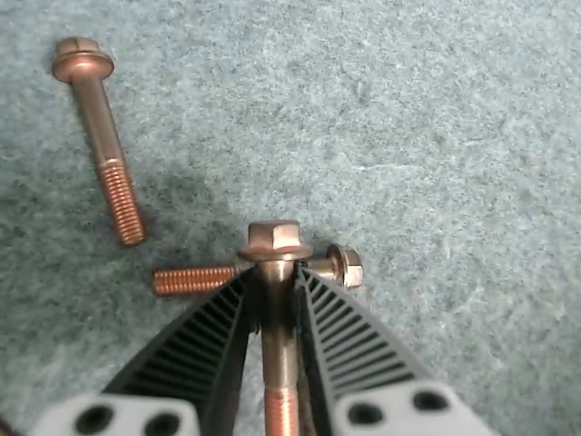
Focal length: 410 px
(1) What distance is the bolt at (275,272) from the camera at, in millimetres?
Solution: 116
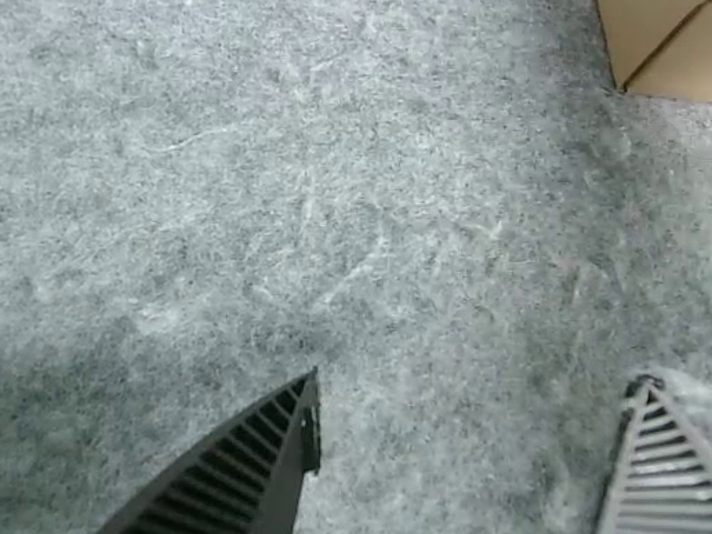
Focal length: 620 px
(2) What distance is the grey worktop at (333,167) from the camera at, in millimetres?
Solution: 215
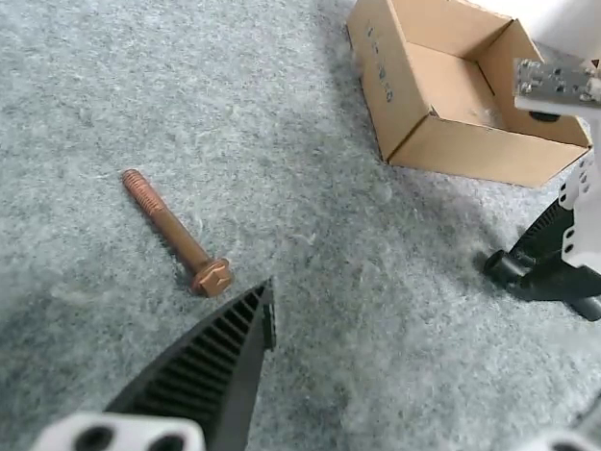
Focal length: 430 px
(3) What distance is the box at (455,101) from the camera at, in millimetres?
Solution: 372
